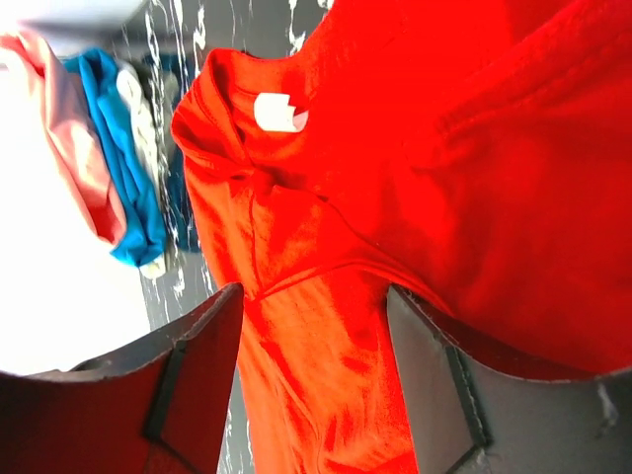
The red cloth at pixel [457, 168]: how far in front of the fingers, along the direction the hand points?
Around 1.0 centimetres to go.

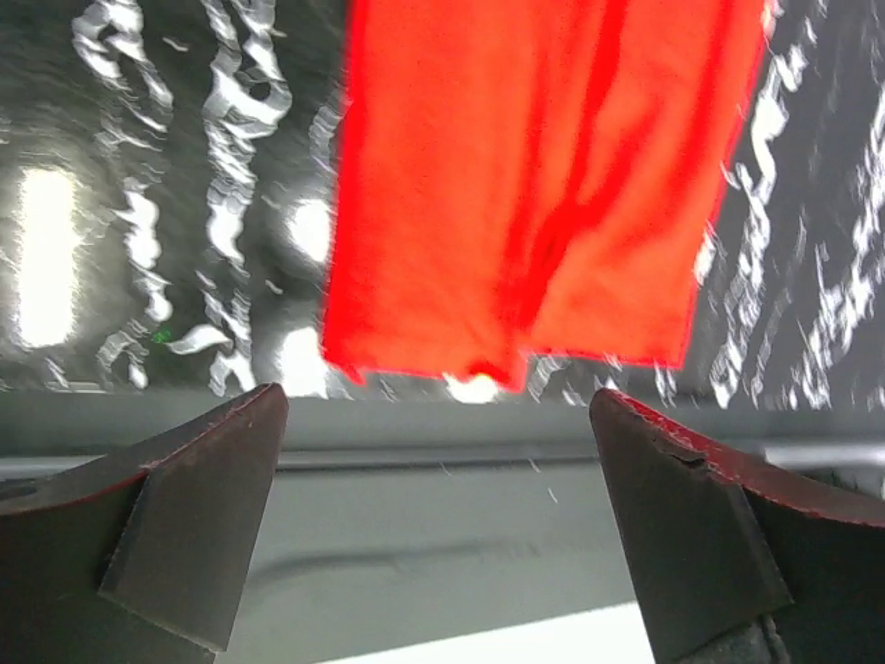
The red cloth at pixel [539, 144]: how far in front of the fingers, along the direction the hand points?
Around 18.0 centimetres to go.

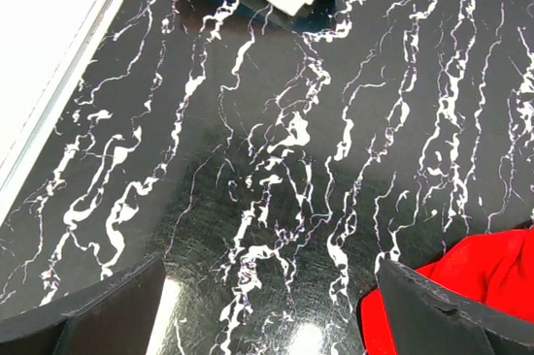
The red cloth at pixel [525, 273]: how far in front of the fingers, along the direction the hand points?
Around 13.2 centimetres to go.

